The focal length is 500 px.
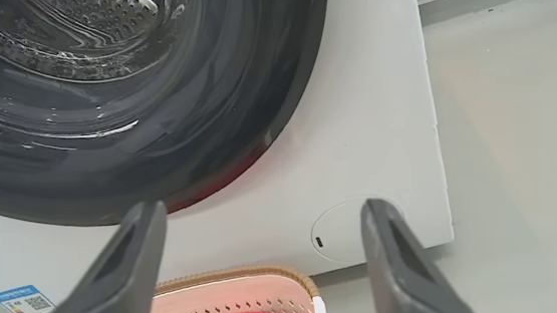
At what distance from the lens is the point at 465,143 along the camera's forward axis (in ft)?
2.597

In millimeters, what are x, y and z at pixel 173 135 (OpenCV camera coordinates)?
(-101, -19, 476)

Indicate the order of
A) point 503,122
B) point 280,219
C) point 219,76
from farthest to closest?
point 503,122 → point 280,219 → point 219,76

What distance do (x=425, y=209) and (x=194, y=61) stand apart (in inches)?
12.18

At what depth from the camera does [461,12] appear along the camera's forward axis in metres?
1.156

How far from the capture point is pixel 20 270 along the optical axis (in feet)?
1.971

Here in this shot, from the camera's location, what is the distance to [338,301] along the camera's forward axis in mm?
630

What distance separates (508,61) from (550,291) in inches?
20.65

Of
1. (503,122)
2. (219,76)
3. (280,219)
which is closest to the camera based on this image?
(219,76)

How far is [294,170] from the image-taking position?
1.737ft

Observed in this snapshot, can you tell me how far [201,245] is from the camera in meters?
0.584

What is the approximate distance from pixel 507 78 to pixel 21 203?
2.625 feet

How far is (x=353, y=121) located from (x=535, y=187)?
0.336 m

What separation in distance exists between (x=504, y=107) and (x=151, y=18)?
615 mm

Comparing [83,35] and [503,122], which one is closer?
[83,35]

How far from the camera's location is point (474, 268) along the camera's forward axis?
604 millimetres

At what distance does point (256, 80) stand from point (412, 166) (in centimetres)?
20.4

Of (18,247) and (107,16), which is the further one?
(18,247)

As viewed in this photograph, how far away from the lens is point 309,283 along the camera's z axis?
45.8 cm

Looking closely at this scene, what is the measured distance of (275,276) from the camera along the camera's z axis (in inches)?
19.50

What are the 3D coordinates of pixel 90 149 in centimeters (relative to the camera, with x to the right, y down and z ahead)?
(-18.5, -0.6, 49.1)

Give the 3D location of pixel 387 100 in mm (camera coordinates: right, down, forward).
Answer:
(106, -54, 491)

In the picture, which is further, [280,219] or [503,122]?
[503,122]
